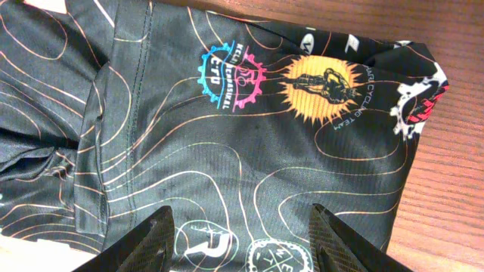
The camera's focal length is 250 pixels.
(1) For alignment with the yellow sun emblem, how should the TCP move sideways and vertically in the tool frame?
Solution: 1.6 inches right / 1.7 inches up.
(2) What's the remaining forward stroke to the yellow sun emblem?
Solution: 2.0 inches.
